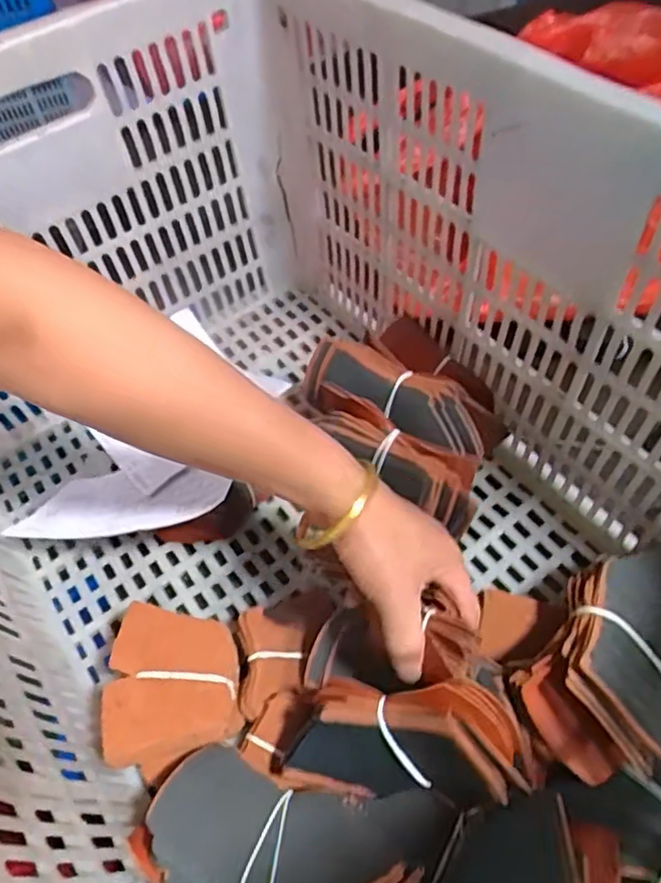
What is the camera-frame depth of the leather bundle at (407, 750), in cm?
35.7
